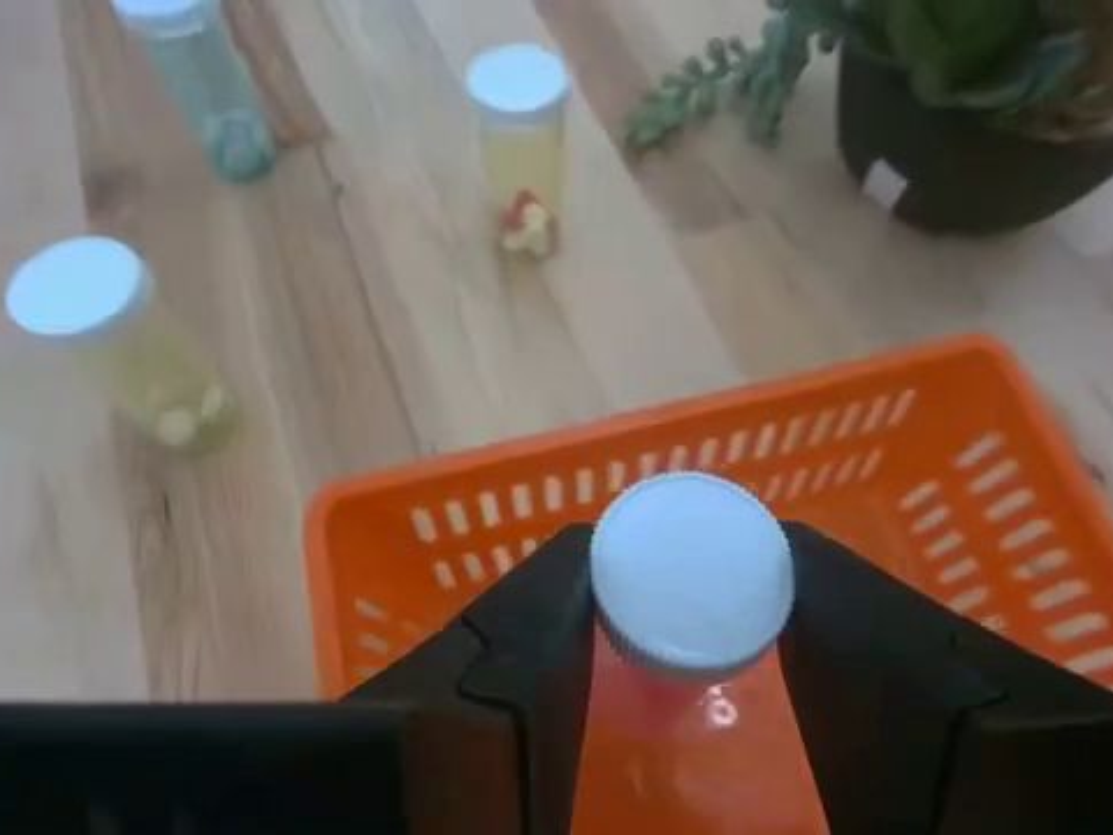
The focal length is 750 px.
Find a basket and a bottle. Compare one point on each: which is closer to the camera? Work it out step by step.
Basket: at (900, 448), depth ≈ 19.1 cm
Bottle: at (216, 61), depth ≈ 21.6 cm
Depths: 19.1 < 21.6
Answer: basket
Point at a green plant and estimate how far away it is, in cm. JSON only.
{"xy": [1035, 61], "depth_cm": 18.1}
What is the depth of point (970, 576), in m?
0.183
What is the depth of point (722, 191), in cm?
26.2
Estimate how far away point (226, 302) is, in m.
0.230
